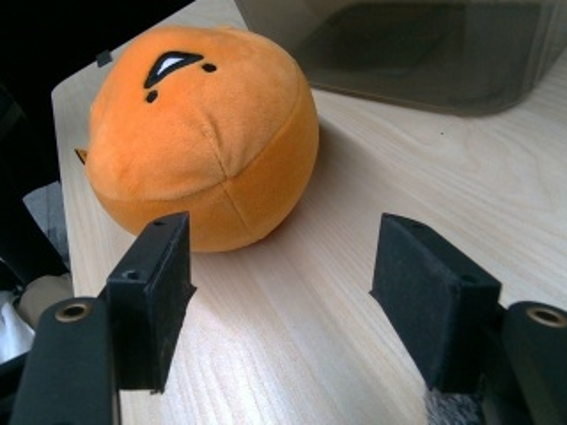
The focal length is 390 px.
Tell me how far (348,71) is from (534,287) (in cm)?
17.1

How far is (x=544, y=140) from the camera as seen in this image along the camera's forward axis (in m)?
0.206

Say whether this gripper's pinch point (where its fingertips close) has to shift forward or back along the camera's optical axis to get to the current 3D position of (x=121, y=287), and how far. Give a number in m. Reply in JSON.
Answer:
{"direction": "back", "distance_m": 0.046}

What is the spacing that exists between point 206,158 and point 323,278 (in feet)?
0.279

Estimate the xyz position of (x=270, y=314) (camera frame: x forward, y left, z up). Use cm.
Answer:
(18.8, 0.7, -5.0)

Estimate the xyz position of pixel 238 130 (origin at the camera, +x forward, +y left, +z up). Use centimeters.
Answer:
(15.0, 1.8, 3.2)

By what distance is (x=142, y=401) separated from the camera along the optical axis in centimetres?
17.7

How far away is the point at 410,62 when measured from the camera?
228 mm

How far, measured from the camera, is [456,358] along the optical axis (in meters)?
0.076

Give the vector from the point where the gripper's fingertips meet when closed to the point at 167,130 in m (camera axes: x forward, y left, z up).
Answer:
(0.035, 0.043, 0.039)

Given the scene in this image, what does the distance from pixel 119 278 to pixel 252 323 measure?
0.419ft

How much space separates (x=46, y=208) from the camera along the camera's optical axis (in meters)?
1.487

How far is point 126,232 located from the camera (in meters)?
0.260

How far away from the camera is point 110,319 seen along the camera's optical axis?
0.065 meters

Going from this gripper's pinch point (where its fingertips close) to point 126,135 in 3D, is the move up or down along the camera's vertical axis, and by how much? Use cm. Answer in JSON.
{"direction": "up", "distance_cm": 3.8}

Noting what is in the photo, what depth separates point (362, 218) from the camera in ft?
0.685

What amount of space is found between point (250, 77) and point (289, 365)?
0.124 metres

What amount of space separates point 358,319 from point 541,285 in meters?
0.072

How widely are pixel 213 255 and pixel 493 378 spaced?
17.0 cm

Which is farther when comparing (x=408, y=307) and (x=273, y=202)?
(x=273, y=202)

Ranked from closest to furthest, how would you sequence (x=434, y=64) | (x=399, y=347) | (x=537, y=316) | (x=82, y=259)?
(x=537, y=316), (x=399, y=347), (x=434, y=64), (x=82, y=259)

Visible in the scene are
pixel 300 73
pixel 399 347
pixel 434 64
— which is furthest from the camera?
pixel 434 64

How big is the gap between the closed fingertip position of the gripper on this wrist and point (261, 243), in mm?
106

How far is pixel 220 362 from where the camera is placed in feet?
0.586

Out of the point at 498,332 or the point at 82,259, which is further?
the point at 82,259

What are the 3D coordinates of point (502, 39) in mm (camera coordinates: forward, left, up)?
(193, -103, 82)

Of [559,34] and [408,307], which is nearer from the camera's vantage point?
[408,307]
